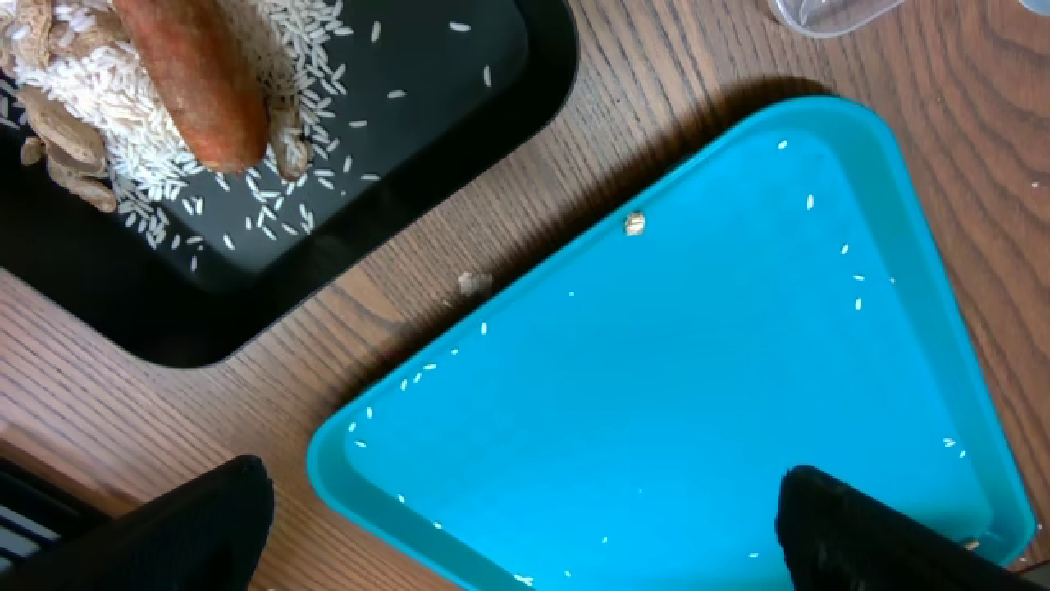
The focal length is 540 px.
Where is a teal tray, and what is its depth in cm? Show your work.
Position in the image: (719, 350)
Edges: (365, 528), (956, 309)
Apparent size = √((956 - 365)² + (528 - 309)²) = 630 px
Actual size ≈ 31.4 cm
Distance = focal length × actual size / apparent size = 540 × 31.4 / 630 = 26.9 cm
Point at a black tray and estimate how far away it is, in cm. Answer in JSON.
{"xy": [176, 314], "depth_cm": 20.5}
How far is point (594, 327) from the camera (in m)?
0.25
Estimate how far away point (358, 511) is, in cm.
27.7
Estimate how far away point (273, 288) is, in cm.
20.8
